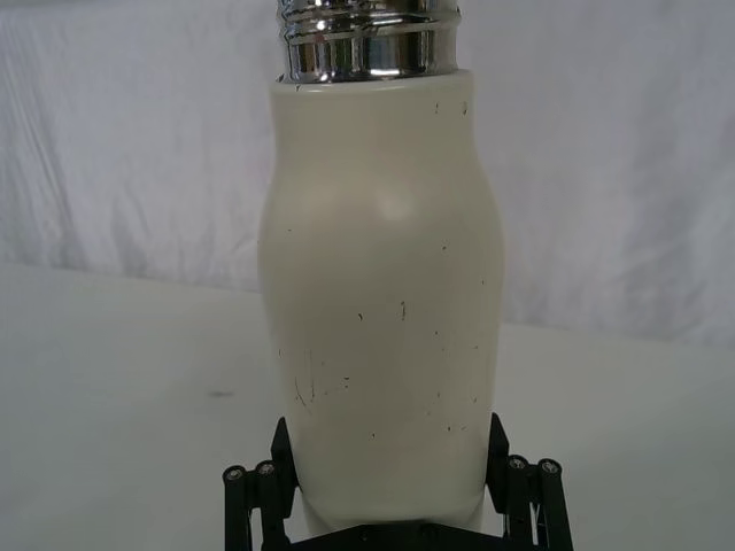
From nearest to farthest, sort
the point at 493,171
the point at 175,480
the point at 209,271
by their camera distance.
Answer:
the point at 175,480
the point at 493,171
the point at 209,271

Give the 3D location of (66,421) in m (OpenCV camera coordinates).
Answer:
(-0.234, 0.107, 0.344)

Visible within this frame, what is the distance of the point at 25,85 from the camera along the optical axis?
1.816ft

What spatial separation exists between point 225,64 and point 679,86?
0.420 meters

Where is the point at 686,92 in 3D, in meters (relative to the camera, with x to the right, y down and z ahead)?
(0.258, -0.156, 0.368)

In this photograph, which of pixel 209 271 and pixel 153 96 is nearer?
pixel 153 96

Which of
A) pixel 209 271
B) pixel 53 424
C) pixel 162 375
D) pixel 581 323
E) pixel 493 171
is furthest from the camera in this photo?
pixel 209 271

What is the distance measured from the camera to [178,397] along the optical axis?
366 millimetres

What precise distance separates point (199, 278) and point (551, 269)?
433mm

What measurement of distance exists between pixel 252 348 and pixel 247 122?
24.3cm

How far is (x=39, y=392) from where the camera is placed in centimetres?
38.1

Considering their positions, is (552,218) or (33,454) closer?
(33,454)

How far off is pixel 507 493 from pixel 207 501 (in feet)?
0.662

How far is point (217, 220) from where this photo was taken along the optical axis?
55.0 cm

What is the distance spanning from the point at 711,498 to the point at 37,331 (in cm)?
59.8

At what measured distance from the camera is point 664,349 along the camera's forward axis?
15.57 inches

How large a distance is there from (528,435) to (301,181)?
27.0 centimetres

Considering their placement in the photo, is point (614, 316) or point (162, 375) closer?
point (162, 375)

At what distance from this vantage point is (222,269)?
57.9 cm

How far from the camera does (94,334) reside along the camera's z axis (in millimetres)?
466

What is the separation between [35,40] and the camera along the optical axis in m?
0.524

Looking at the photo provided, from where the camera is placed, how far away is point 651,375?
362 millimetres

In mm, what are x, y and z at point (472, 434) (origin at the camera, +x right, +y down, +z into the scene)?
(31, 47, 139)
